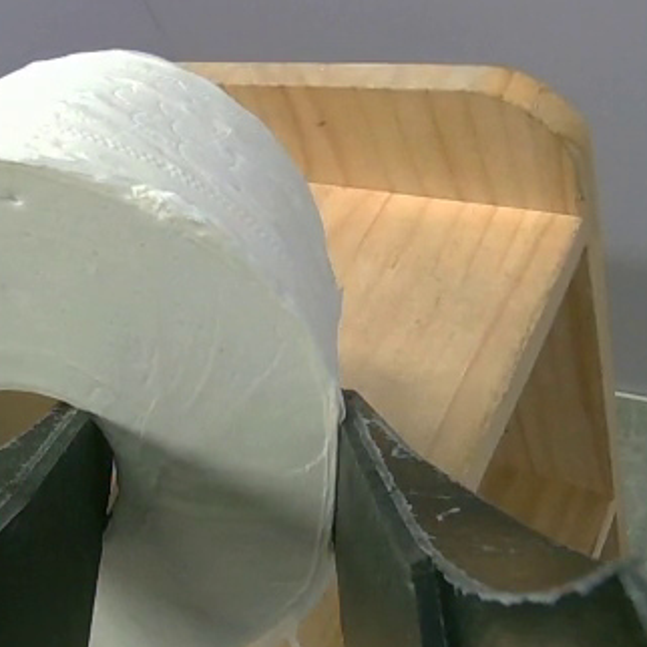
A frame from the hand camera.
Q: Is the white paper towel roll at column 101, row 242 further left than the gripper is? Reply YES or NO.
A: YES
